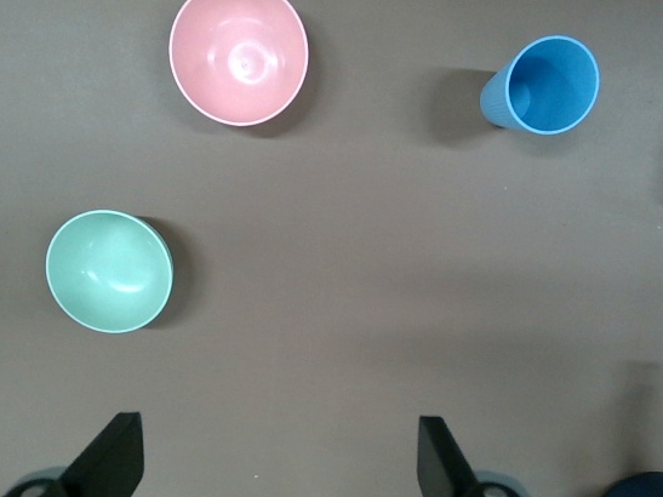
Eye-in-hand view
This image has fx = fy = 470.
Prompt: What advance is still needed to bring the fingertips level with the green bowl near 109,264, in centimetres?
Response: The forward offset of the green bowl near 109,264 from the gripper's fingertips along the approach axis is 38.8 cm.

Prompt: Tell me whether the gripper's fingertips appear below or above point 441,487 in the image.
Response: The gripper's fingertips appear above point 441,487 in the image.

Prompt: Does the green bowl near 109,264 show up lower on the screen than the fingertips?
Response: No.

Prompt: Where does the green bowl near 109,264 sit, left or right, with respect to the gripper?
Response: In the photo, the green bowl near 109,264 is found to the left of the gripper.

